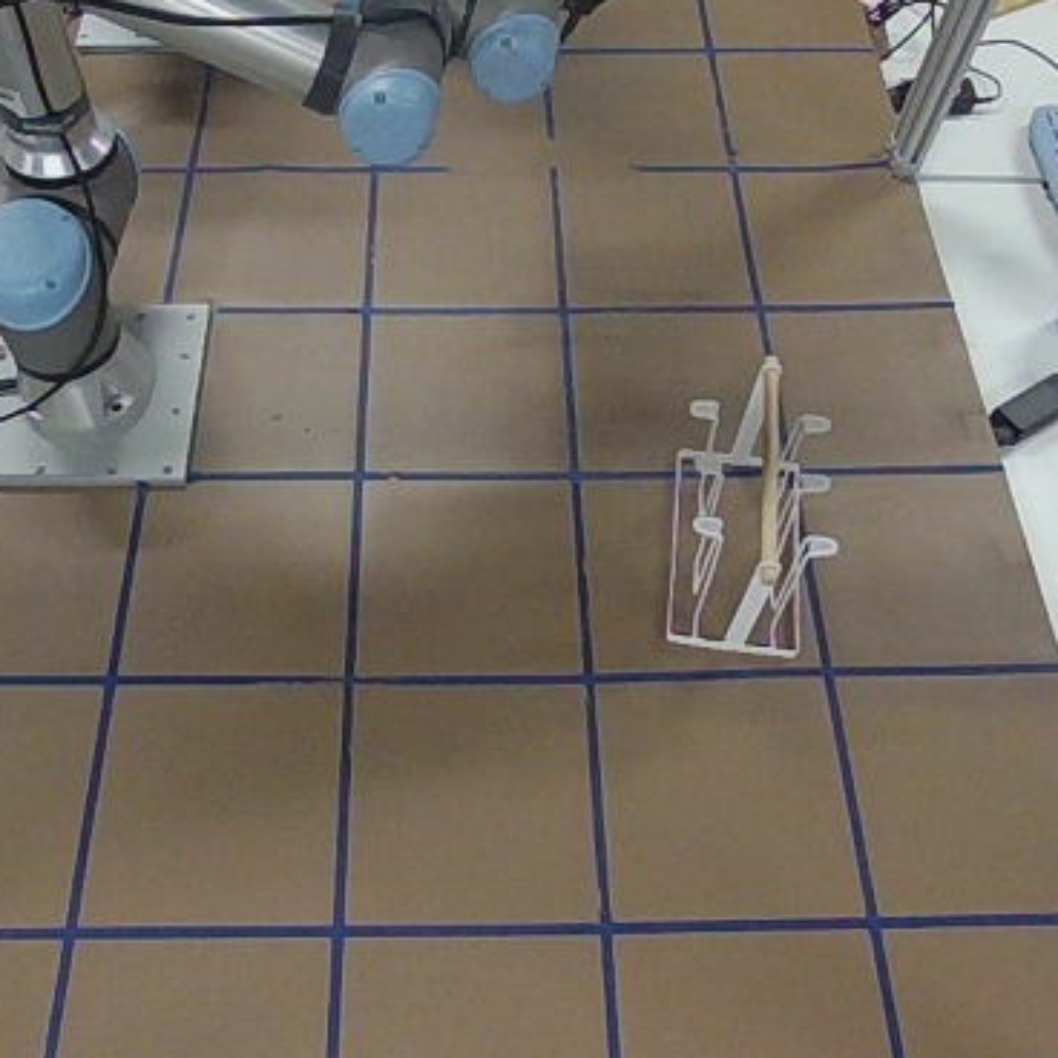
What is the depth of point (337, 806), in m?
0.999
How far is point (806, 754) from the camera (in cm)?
102.0
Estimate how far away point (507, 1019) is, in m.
0.907
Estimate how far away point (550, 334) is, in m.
1.277
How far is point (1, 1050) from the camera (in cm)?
89.8
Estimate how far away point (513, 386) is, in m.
1.239
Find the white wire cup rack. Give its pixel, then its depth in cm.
(734, 510), 115.1 cm
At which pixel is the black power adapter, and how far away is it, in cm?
(1047, 401), 129.5 cm
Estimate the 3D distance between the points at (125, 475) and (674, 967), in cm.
75.6
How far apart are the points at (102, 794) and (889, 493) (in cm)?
87.4
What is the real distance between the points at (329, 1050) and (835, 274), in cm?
104.0
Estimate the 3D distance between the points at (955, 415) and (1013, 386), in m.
0.171
